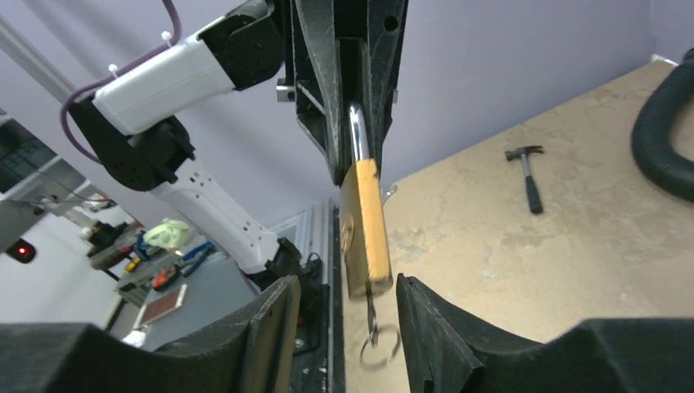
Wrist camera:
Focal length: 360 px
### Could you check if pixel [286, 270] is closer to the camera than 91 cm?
Yes.

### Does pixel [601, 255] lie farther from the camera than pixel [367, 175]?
Yes.

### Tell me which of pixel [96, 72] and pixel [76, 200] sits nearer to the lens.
pixel [96, 72]

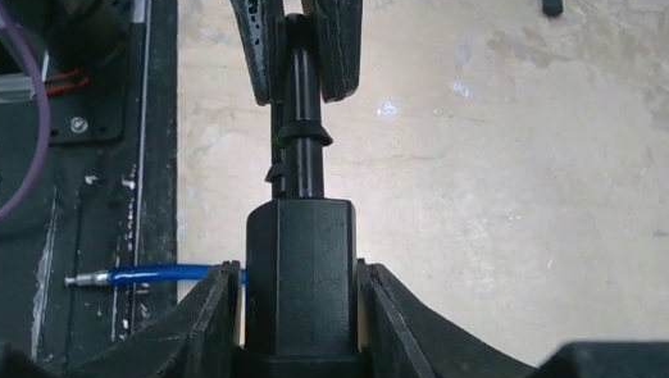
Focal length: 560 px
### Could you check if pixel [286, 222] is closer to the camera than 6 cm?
No.

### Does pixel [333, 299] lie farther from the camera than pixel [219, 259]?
No.

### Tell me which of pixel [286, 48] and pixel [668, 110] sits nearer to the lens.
pixel [286, 48]

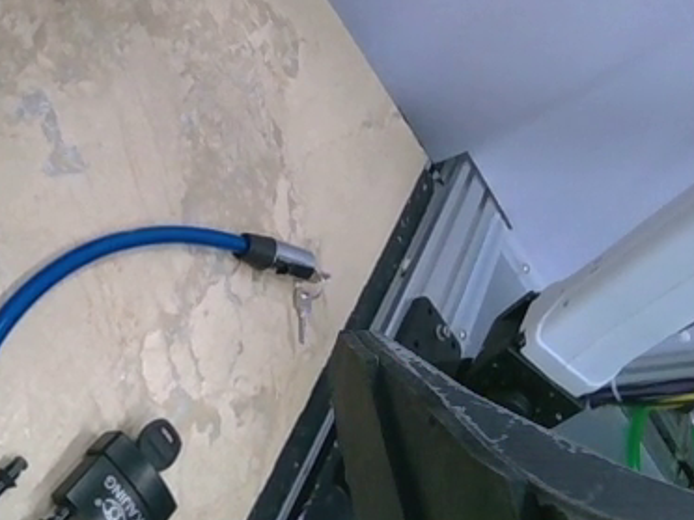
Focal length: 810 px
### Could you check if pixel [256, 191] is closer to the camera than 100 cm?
Yes.

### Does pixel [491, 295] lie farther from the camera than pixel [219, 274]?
Yes.

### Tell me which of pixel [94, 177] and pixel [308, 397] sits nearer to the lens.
pixel [94, 177]

